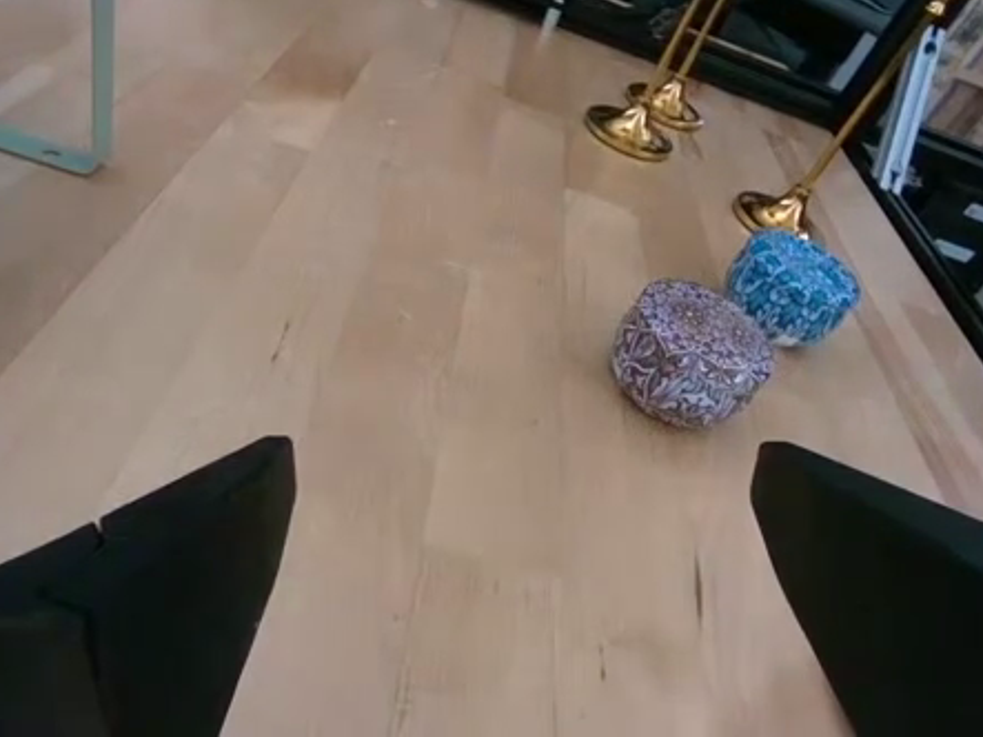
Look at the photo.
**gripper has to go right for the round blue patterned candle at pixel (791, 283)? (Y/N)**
Y

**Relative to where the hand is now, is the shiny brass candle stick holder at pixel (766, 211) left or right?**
Right, that's it.

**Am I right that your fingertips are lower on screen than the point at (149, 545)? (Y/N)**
N.

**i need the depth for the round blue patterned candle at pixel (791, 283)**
It's roughly 14.4 inches from the lens.

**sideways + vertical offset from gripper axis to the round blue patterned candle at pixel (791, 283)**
Go 6.3 inches to the right and 1.6 inches down.

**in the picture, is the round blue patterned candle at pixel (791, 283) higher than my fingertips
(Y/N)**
Y.

